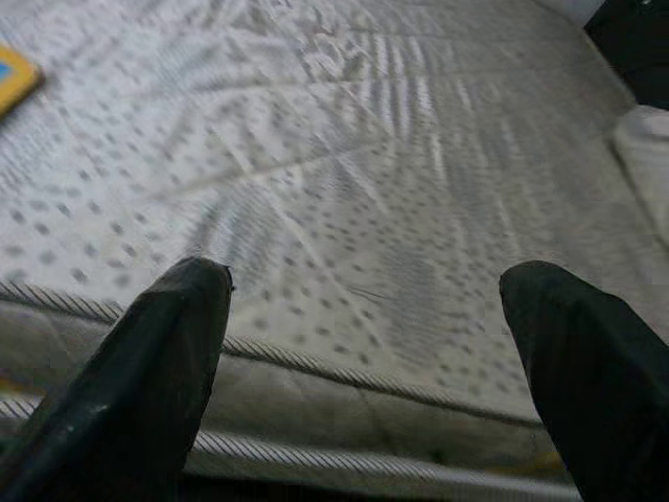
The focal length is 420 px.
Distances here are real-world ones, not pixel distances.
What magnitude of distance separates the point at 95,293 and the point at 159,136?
0.451 ft

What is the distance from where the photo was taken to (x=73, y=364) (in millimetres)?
229

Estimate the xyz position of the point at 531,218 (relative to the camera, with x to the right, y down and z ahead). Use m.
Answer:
(0.232, -0.035, 0.498)

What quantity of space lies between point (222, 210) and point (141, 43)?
0.190m

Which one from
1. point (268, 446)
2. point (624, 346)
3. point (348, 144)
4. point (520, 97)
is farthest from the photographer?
point (520, 97)

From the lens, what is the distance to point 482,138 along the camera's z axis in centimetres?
56.4

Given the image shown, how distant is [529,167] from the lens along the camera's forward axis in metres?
0.577

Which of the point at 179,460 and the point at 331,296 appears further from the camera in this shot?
the point at 331,296

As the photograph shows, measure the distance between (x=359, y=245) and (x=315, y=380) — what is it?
0.120 meters

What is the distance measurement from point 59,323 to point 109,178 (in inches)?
4.04

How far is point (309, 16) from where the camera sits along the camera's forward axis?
0.546m

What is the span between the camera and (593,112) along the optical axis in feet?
2.907

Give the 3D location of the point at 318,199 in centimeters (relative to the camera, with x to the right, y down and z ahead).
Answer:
(-1.4, -4.0, 35.4)

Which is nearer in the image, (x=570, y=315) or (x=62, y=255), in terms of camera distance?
(x=570, y=315)

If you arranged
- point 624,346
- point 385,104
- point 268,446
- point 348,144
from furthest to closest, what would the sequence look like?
point 385,104, point 348,144, point 268,446, point 624,346

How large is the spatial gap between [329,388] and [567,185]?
0.509 meters

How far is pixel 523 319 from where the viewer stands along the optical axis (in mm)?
93

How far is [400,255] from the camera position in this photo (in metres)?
0.358

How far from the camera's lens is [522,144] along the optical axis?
0.614 metres

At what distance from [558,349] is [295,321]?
21.2cm

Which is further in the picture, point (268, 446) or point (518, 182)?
point (518, 182)

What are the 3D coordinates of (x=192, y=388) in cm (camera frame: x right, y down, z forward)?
(-2.7, 2.6, 8.0)

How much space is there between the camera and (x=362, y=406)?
27.3cm
